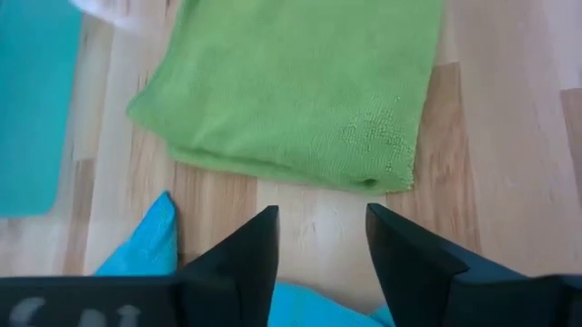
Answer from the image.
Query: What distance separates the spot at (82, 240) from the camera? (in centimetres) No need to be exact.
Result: 27
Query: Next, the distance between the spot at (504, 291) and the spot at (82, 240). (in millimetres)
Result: 323
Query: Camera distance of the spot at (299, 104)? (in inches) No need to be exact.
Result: 8
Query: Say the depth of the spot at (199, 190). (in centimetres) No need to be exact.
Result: 23
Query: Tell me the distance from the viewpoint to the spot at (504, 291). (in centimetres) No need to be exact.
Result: 4
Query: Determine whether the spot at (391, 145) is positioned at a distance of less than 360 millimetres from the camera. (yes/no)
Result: Yes
